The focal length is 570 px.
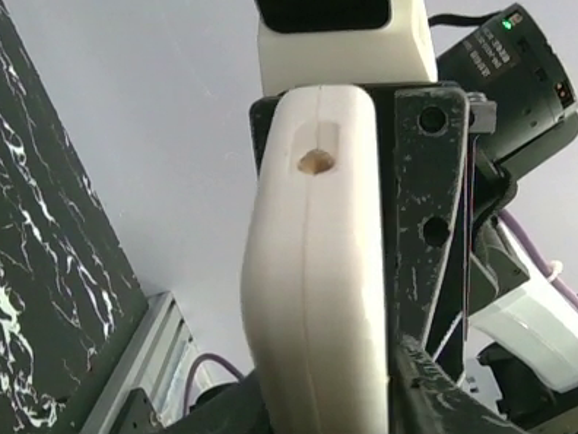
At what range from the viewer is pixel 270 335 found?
66 millimetres

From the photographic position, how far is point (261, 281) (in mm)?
67

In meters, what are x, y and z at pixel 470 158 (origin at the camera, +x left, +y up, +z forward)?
(-0.063, 0.020, 0.195)

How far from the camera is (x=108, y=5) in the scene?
2.192ft

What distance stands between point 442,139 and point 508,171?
12.2 cm

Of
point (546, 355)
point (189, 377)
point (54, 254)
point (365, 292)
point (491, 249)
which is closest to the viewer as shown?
point (365, 292)

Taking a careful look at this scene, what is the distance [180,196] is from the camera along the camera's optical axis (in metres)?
0.731

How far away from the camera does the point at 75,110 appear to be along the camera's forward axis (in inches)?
27.46

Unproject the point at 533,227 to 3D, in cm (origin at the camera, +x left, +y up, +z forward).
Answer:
(-32.9, -1.3, 73.7)

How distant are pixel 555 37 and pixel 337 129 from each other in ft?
2.255

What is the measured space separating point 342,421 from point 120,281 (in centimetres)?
60.2

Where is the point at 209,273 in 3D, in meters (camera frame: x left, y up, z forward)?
(0.103, -0.076, 0.764)

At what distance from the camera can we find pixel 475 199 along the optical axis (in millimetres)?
276

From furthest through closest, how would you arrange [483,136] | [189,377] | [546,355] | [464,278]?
[189,377] → [546,355] → [483,136] → [464,278]

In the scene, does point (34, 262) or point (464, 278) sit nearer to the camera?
point (464, 278)

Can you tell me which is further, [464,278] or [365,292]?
[464,278]

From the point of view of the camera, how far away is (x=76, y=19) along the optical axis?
67.3 cm

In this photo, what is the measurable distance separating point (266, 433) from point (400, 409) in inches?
1.33

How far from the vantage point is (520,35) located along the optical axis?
0.786 feet

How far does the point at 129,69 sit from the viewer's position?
2.254 ft

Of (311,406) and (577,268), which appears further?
(577,268)

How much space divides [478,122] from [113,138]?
593 millimetres
